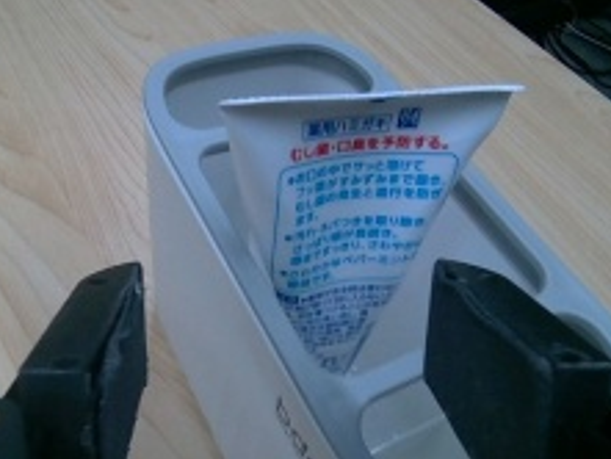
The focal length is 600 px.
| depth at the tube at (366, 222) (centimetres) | 11.4 |
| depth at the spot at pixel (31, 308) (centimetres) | 24.0 |
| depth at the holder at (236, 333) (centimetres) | 14.8 |
